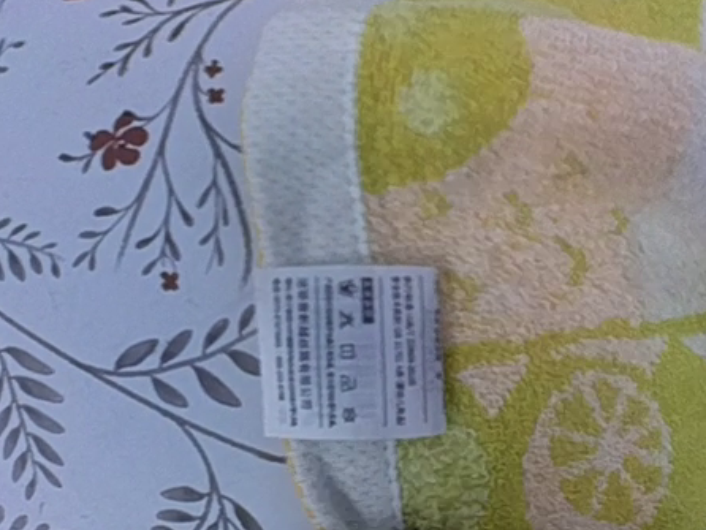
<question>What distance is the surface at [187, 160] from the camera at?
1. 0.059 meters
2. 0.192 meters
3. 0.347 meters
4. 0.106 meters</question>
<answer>4. 0.106 meters</answer>
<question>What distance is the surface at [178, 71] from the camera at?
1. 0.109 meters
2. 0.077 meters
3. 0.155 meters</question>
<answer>1. 0.109 meters</answer>
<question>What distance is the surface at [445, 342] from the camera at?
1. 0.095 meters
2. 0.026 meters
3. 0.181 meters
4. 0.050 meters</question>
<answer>1. 0.095 meters</answer>
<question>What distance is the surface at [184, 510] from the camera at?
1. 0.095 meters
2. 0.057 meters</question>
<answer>1. 0.095 meters</answer>
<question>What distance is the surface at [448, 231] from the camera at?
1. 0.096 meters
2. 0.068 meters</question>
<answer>1. 0.096 meters</answer>
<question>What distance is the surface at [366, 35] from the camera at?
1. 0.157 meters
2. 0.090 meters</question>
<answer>2. 0.090 meters</answer>
